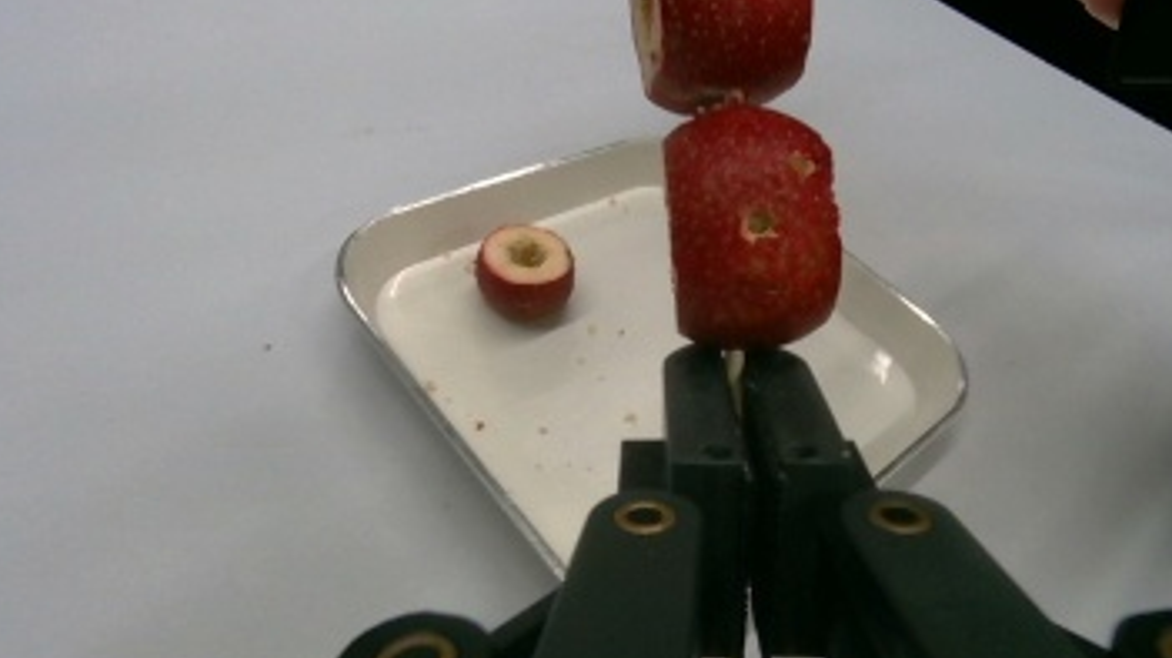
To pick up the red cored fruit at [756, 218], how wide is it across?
2.0 cm.

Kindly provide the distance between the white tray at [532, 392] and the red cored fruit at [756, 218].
12.7 cm.

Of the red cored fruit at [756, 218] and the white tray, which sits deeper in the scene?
The white tray.

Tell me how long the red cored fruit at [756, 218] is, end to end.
3.1 cm.

